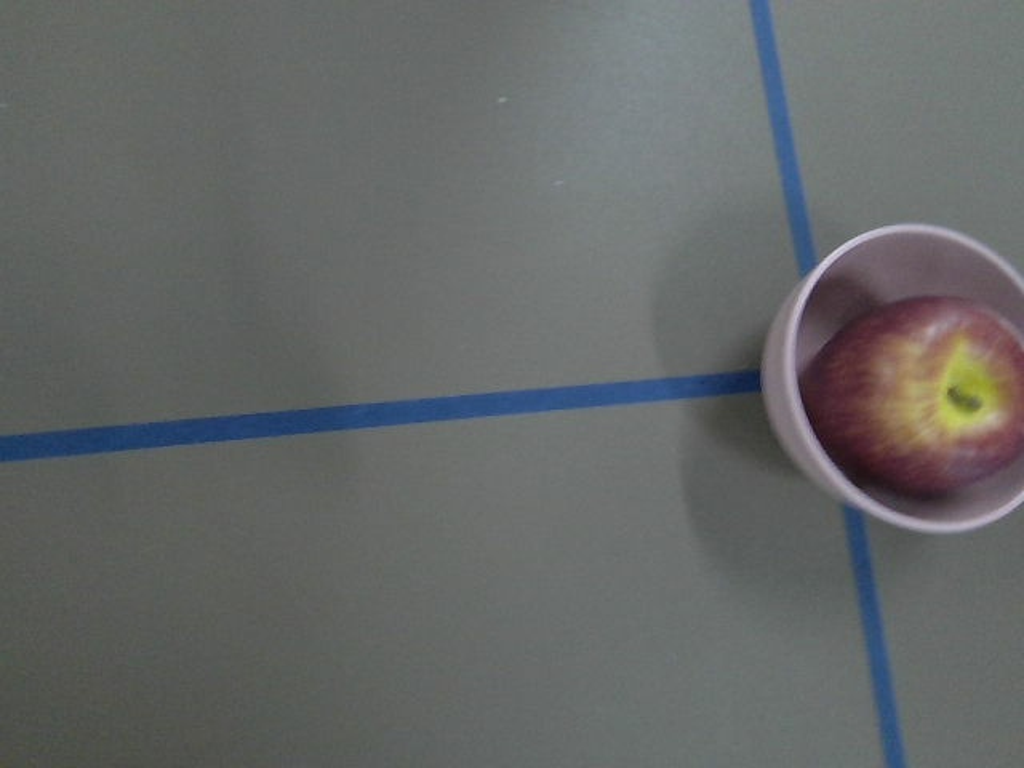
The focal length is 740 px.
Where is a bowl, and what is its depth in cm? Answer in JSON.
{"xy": [893, 263], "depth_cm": 30.0}
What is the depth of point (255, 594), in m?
0.287
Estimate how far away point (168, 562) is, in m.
0.284
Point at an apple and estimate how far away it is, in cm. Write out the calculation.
Pixel: (912, 392)
Endpoints: (911, 298), (911, 495)
Size in pixels = 495 - 298 = 197 px
Actual size: about 7.6 cm
Depth = focal length * actual size / size in pixels = 740 * 7.6 / 197 = 28.5 cm
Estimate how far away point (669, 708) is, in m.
0.307
